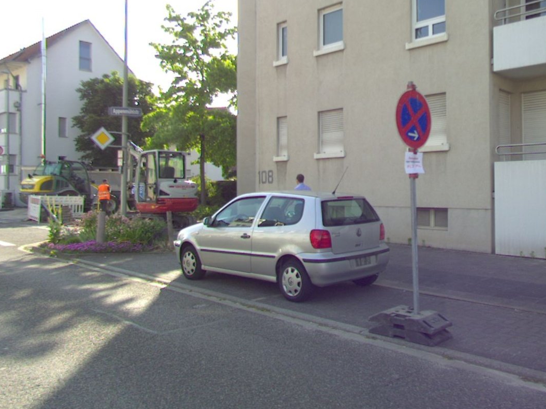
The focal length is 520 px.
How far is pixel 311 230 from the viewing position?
6522mm

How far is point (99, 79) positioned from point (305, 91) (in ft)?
102

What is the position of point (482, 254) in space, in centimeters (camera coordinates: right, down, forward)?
(431, 101, 1020)

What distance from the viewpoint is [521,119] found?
1066 cm

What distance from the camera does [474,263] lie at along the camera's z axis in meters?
9.70

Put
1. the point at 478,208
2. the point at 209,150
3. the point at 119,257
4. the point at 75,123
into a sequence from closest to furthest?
the point at 478,208 → the point at 119,257 → the point at 209,150 → the point at 75,123

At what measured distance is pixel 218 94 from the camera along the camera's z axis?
2319 cm

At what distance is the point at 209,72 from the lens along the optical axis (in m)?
24.2

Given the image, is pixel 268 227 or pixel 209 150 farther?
pixel 209 150

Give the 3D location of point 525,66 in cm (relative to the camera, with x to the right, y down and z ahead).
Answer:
(491, -261, 932)

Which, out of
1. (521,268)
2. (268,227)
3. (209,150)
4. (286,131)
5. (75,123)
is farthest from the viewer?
(75,123)

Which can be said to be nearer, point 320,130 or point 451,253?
point 451,253

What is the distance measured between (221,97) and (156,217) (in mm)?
8054

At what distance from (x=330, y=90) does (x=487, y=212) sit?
17.8 ft

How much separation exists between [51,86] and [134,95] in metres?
6.10

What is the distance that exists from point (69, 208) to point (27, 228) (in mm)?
1758

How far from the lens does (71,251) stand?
12356 millimetres

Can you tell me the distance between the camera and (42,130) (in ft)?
125

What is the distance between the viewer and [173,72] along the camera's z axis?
2491 centimetres

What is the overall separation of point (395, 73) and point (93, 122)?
28.9m

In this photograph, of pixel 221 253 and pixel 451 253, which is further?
pixel 451 253

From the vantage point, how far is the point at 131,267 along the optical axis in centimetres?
1130

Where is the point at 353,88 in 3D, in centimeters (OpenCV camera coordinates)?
(205, -286, 1284)
